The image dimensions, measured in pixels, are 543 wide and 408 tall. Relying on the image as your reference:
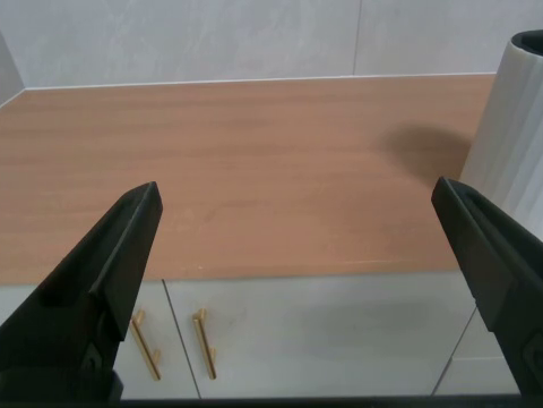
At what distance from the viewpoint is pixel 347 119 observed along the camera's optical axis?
70.3 cm

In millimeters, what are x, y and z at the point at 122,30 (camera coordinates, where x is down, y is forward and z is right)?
(-377, 797, -323)

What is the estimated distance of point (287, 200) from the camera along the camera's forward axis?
50.0cm

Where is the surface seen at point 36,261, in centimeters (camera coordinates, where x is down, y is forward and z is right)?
(6.6, 42.1, -27.1)

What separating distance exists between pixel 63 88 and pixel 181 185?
1.786ft

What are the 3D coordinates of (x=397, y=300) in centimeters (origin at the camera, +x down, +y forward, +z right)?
(12.3, 46.6, 16.0)

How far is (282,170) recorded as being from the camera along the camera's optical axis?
0.561 m

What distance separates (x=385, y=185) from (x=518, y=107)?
190 mm

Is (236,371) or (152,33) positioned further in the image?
(152,33)

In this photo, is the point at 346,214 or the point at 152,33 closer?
the point at 346,214

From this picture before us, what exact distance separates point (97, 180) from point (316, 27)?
1.878 feet

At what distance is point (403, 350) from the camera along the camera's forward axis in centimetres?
55.8

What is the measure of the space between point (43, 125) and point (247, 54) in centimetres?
45.0

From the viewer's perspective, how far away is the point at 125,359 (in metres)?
0.527

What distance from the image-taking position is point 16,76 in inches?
32.90

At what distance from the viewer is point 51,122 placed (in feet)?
2.350

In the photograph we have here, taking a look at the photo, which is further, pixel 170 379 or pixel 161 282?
pixel 170 379

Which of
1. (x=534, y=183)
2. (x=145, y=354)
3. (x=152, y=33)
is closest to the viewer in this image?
(x=534, y=183)

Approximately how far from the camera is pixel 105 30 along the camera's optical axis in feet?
2.610

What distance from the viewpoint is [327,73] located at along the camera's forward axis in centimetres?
88.4

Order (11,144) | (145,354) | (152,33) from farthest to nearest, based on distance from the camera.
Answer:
1. (152,33)
2. (11,144)
3. (145,354)

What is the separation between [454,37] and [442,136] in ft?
1.176

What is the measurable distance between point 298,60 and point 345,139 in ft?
1.060
